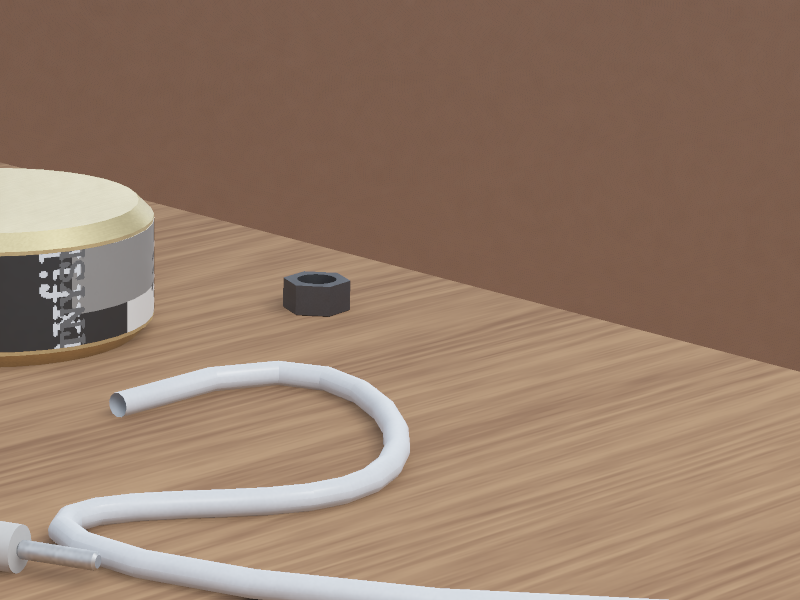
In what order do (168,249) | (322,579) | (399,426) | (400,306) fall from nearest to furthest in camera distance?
(322,579), (399,426), (400,306), (168,249)

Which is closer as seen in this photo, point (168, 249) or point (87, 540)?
point (87, 540)

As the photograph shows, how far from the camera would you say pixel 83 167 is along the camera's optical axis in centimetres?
392.2

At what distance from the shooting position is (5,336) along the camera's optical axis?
0.764m

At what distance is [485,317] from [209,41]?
13.320 ft

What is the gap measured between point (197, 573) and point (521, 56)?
4200 millimetres

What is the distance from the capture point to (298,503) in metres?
0.662

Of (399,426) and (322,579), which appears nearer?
(322,579)

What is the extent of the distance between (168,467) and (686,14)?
4.587 m

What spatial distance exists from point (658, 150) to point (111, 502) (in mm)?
3487

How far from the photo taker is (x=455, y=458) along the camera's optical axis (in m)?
0.705

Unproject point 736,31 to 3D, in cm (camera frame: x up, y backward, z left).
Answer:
(44.7, -505.8, -56.1)

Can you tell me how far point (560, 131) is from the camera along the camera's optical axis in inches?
165.98

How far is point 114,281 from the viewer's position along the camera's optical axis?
77.8 centimetres

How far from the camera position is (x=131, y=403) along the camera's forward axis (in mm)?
729

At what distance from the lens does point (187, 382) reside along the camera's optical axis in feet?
2.439

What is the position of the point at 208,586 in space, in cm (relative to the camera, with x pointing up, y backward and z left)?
(-5.8, -61.3, 3.9)
